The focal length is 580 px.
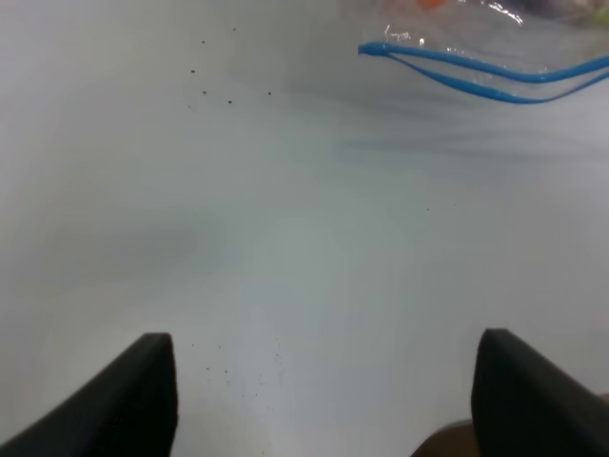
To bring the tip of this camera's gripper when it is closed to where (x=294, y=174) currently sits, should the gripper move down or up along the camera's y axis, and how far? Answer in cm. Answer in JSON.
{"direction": "up", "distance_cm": 7.4}

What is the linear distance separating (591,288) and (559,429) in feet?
1.116

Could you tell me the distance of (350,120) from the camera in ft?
1.528

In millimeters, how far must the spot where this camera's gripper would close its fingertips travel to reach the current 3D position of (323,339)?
247

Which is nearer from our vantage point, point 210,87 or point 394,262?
point 394,262

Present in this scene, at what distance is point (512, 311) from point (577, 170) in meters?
0.137

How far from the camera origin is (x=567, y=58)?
508mm

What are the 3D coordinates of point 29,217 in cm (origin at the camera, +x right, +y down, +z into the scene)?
(-19.7, -1.0, 41.0)

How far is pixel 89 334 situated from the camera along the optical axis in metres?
0.366

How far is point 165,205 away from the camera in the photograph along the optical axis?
1.372ft

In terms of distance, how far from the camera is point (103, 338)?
1.196 ft

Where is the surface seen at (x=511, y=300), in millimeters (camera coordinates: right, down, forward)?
(134, 45, 386)

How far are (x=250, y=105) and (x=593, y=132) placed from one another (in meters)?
0.275

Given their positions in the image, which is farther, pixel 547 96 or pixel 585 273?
pixel 547 96

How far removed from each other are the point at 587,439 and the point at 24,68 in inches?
20.43

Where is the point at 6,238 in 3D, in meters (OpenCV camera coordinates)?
(-0.208, 0.004, 0.401)

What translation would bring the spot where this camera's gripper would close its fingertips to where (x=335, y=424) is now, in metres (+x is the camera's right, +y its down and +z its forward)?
(0.012, 0.082, 0.217)

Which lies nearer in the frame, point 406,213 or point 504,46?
point 406,213

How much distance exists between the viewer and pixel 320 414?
0.343 meters

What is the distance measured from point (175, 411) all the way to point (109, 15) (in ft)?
1.598

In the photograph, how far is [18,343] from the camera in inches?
14.24

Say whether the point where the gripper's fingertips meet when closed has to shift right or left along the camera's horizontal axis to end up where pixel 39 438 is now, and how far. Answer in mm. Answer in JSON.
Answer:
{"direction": "left", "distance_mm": 41}

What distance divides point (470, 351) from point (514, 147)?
17.8cm

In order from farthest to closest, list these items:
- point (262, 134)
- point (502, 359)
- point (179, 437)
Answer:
point (262, 134) > point (179, 437) > point (502, 359)

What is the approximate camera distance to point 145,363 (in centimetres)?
10.4

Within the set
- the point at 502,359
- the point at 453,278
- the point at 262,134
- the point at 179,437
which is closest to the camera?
the point at 502,359

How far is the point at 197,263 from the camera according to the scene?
0.394 metres
